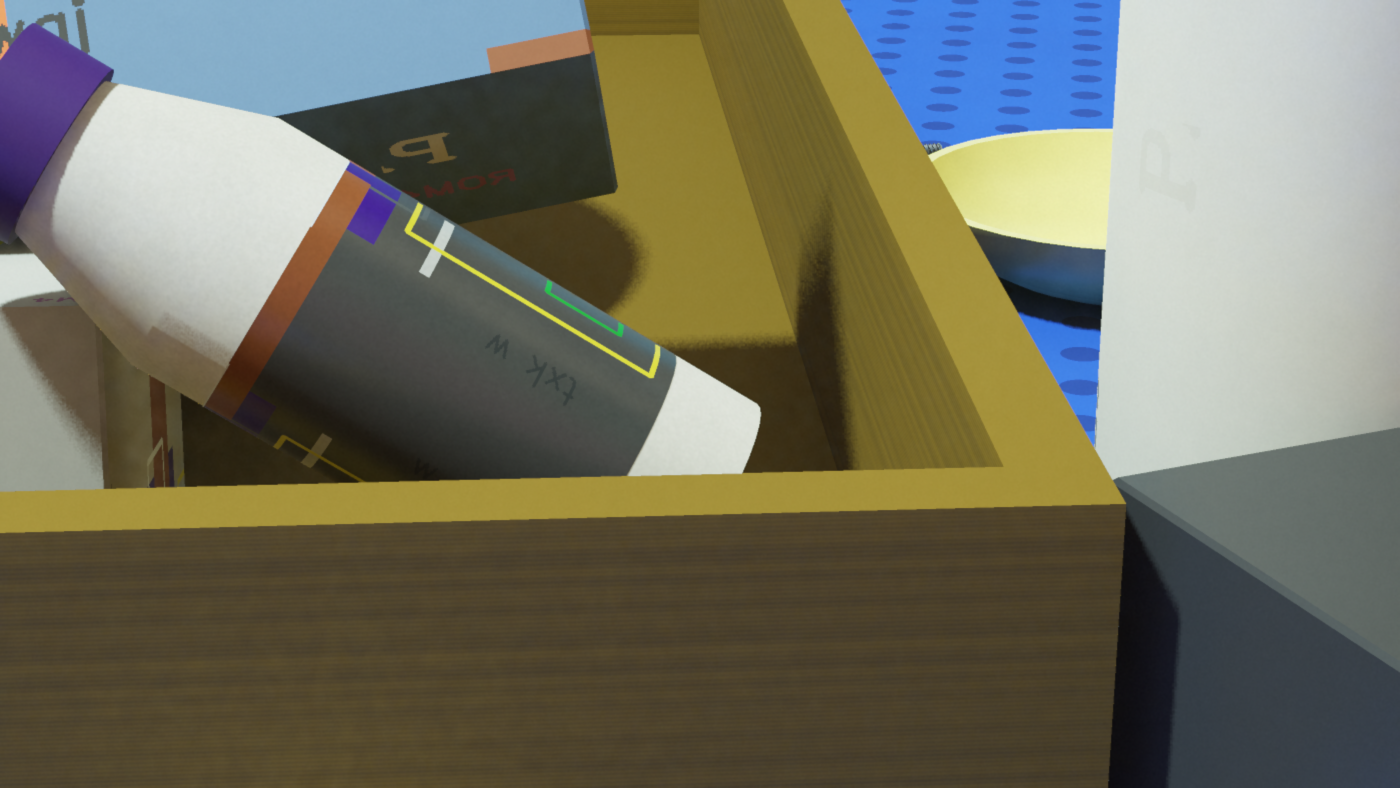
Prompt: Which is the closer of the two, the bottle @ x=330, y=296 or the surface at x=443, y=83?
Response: the bottle @ x=330, y=296

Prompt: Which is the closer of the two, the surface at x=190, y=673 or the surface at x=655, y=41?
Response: the surface at x=190, y=673

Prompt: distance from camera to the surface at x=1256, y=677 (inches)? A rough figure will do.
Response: 13 inches

